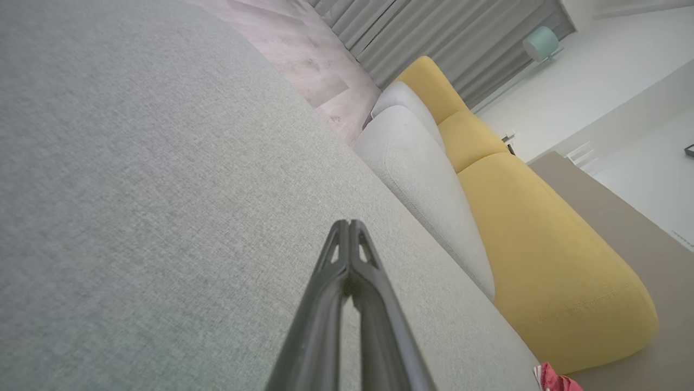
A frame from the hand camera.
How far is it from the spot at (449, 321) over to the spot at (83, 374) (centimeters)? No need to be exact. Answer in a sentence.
The distance separating the spot at (449, 321) and the spot at (83, 374) is roughly 32 cm.
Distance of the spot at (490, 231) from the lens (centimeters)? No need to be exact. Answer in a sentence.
The distance between the lens and the spot at (490, 231) is 108 cm.
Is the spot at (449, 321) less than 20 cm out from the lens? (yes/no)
No.
